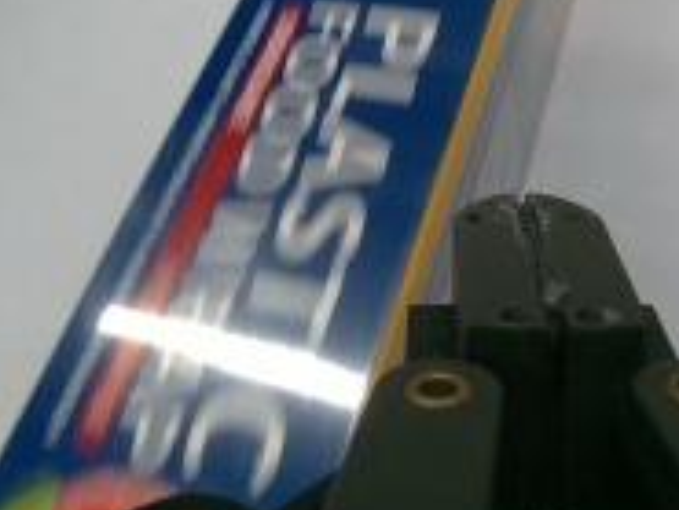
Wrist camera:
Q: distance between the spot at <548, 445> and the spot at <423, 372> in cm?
1.6 cm
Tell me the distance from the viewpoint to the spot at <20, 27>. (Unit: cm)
25.9 cm
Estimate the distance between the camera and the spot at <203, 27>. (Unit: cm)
23.7 cm
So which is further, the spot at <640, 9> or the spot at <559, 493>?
the spot at <640, 9>
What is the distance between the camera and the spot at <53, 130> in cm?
23.3 cm
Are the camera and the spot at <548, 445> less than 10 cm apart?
yes
